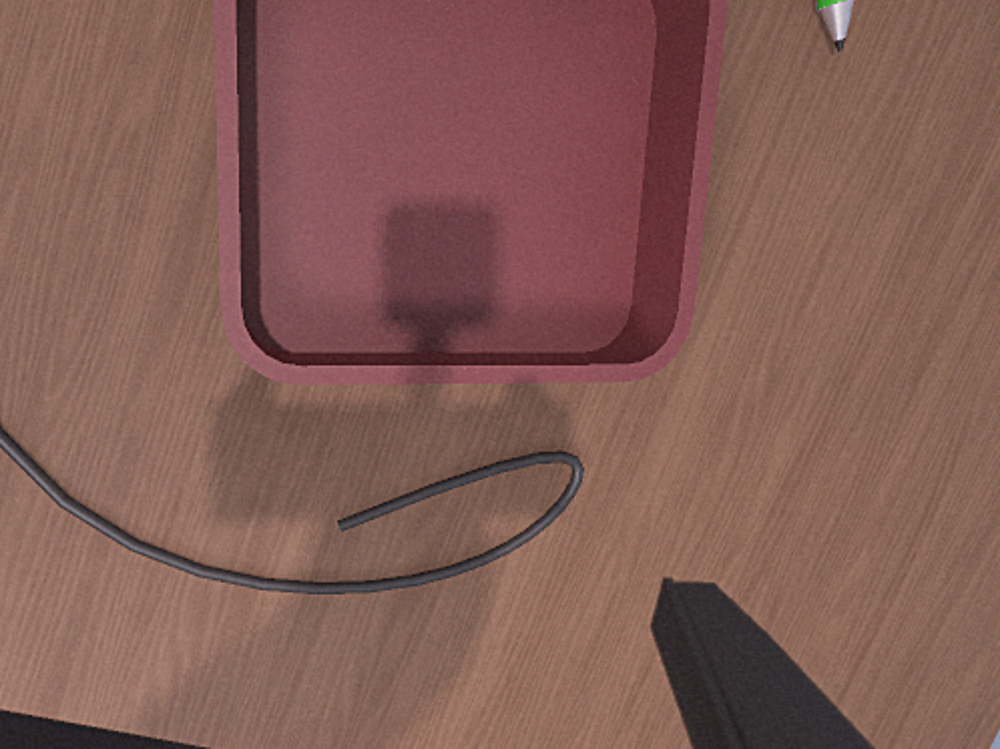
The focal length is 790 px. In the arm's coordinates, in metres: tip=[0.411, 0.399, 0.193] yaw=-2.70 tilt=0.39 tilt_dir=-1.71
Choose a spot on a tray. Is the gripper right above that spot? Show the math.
Tray: at (462, 161)
Going straight down, the gripper lands at: (245, 355)
Error right in the image ≈ 0.099 m
Error up in the image ≈ 0.083 m
Image right, in the arm's axes = (cos(yaw), sin(yaw)) = (cos(-2.70), sin(-2.70)) = (-0.904, -0.427)
Image up, in the arm's axes = (-sin(yaw), cos(yaw)) = (0.427, -0.904)
Move = error right × image right + error up × image up = 0.099 × (-0.904, -0.427) + 0.083 × (0.427, -0.904) = (-0.054, -0.117) m
Goal = tip + move = (0.411, 0.399) + (-0.054, -0.117) = (0.357, 0.282) m
Length of the move = √((-0.054)² + (-0.117)²) = 0.129 m
Lined up (within 0.02 m)? 0.129 ≥ 0.02, so no
